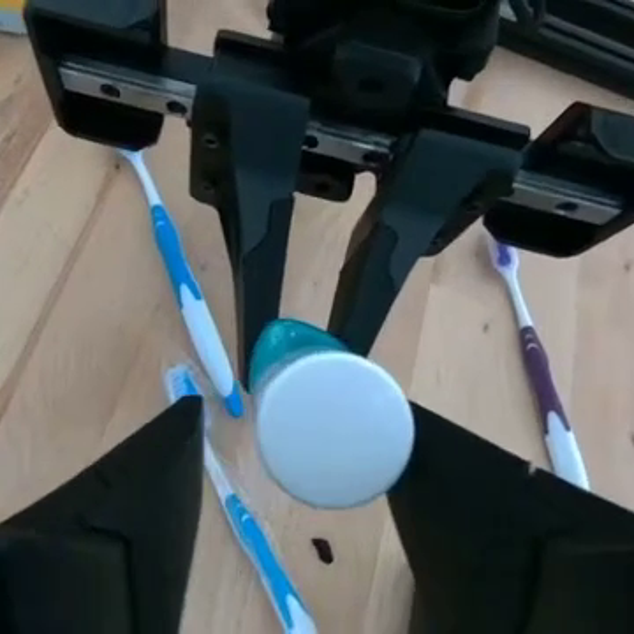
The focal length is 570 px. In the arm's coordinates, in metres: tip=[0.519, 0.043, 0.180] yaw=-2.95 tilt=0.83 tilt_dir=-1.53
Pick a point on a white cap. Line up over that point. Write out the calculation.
White cap: at (331, 412)
Where the gripper would land: (290, 416)
Offset right in the picture ≈ -0.002 m
Offset up in the picture ≈ -0.009 m
Picture right, in the arm's axes = (cos(yaw), sin(yaw)) = (cos(-2.95), sin(-2.95)) = (-0.982, -0.190)
Picture up, in the arm's axes = (-sin(yaw), cos(yaw)) = (0.190, -0.982)
Move = offset right × picture right + offset up × picture up = -0.002 × (-0.982, -0.190) + (-0.009) × (0.190, -0.982) = (0.000, 0.009) m
Goal = tip + move = (0.519, 0.043) + (0.000, 0.009) = (0.519, 0.052) m
Length of the move = √(0.000² + 0.009²) = 0.009 m
Already lined up (within 0.02 m)? 0.009 < 0.02, so yes
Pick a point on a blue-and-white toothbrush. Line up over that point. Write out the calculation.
Blue-and-white toothbrush: at (277, 583)
Where the gripper would land: (290, 416)
Offset right in the picture ≈ 0.036 m (as if seen from straight overhead; perspective puts the point's pixel left of the landing spot)
Offset up in the picture ≈ -0.025 m
Picture right, in the arm's axes = (cos(yaw), sin(yaw)) = (cos(-2.95), sin(-2.95)) = (-0.982, -0.190)
Picture up, in the arm's axes = (-sin(yaw), cos(yaw)) = (0.190, -0.982)
Move = offset right × picture right + offset up × picture up = 0.036 × (-0.982, -0.190) + (-0.025) × (0.190, -0.982) = (-0.040, 0.018) m
Goal = tip + move = (0.519, 0.043) + (-0.040, 0.018) = (0.479, 0.061) m
Length of the move = √((-0.040)² + 0.018²) = 0.044 m
Already lined up (within 0.02 m)? 0.044 ≥ 0.02, so no
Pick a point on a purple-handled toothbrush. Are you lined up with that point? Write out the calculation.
Purple-handled toothbrush: at (562, 448)
Where the gripper would land: (290, 416)
Offset right in the picture ≈ 0.191 m
Offset up in the picture ≈ 0.039 m (as if seen from straight overhead; perspective puts the point's pixel below the landing spot)
Picture right, in the arm's axes = (cos(yaw), sin(yaw)) = (cos(-2.95), sin(-2.95)) = (-0.982, -0.190)
Picture up, in the arm's axes = (-sin(yaw), cos(yaw)) = (0.190, -0.982)
Move = offset right × picture right + offset up × picture up = 0.191 × (-0.982, -0.190) + 0.039 × (0.190, -0.982) = (-0.180, -0.075) m
Goal = tip + move = (0.519, 0.043) + (-0.180, -0.075) = (0.339, -0.032) m
Length of the move = √((-0.180)² + (-0.075)²) = 0.195 m
Lined up (within 0.02 m)? 0.195 ≥ 0.02, so no
